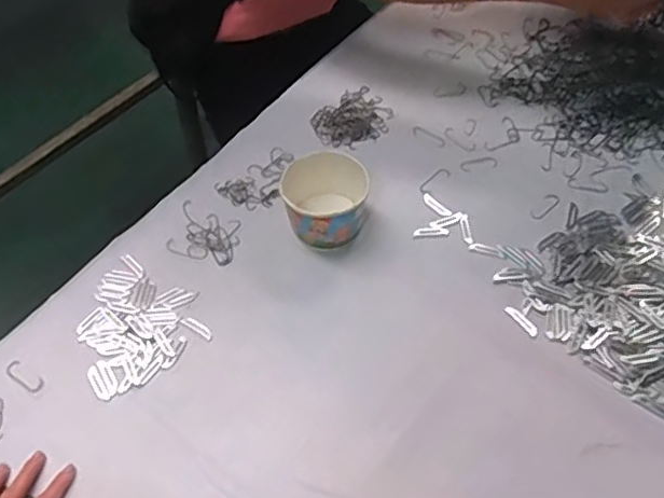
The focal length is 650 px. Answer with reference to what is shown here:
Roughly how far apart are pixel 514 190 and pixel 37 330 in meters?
0.563

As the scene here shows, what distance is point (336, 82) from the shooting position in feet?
2.906

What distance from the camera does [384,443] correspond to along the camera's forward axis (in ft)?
2.011

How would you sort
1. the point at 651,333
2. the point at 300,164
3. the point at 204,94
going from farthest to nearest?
the point at 204,94 > the point at 300,164 > the point at 651,333

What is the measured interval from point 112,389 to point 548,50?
0.718 metres

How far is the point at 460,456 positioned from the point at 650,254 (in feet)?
1.033

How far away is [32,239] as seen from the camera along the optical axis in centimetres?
170.3

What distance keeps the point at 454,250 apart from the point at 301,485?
303 mm

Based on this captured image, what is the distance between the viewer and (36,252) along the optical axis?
1.715 meters

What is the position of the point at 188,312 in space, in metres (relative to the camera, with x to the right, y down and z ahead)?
(-0.154, 0.068, 0.697)

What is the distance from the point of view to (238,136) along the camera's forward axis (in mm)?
847

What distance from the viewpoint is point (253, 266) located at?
72.8 cm

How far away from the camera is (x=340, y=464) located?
606 millimetres

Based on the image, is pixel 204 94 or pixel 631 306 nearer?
pixel 631 306

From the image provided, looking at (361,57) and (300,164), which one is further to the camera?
(361,57)

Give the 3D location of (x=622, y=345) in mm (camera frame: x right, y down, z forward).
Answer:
(288, 96, 656)

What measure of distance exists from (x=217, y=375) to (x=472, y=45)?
1.927 ft

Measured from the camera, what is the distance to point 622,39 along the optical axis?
0.922 meters

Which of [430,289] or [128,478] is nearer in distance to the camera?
[128,478]

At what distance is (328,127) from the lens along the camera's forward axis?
0.842m

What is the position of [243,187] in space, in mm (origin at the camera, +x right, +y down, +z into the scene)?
(-108, -76, 794)

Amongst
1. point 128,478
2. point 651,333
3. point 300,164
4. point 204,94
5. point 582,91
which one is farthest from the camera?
point 204,94

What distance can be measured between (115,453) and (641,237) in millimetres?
597
